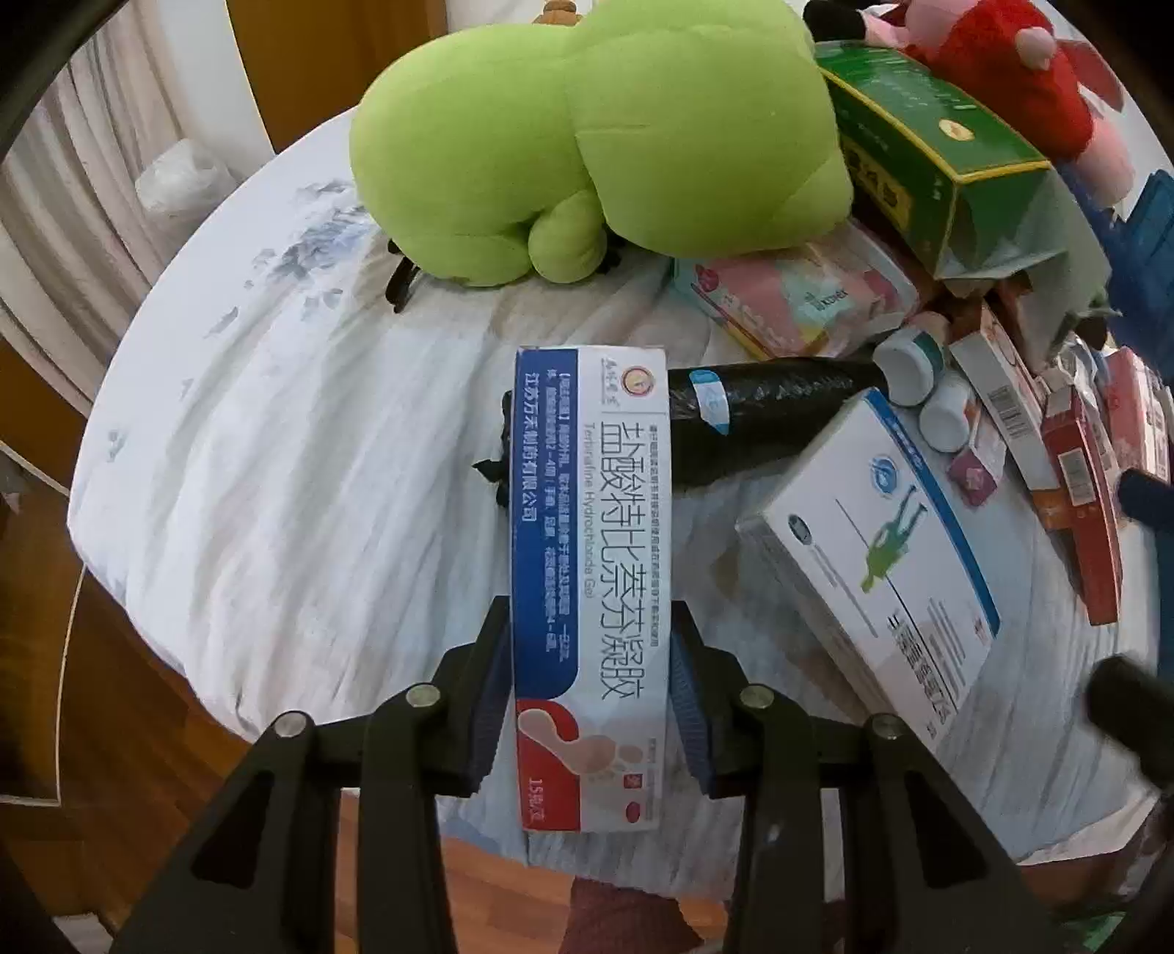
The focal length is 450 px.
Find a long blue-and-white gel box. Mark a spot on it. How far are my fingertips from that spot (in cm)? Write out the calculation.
Where the fingertips would meet: pixel (583, 612), depth ≈ 13.1 cm
Long blue-and-white gel box: pixel (591, 587), depth ≈ 10.2 cm
Ahead = object depth - fingertip depth = 10.2 - 13.1 = -2.9 cm
Right of the fingertips ≈ 0.2 cm
Down from the fingertips ≈ -1.4 cm
Straight-line distance = √(ahead² + right² + down²) = √((-2.9)² + 0.2² + (-1.4)²) = 3.2 cm
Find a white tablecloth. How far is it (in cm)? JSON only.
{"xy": [293, 478], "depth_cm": 17.1}
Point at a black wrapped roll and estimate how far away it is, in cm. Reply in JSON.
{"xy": [763, 410], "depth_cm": 15.2}
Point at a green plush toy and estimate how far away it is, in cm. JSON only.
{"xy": [602, 139], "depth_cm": 11.9}
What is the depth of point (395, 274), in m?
0.215
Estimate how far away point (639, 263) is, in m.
0.220
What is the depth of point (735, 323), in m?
0.192
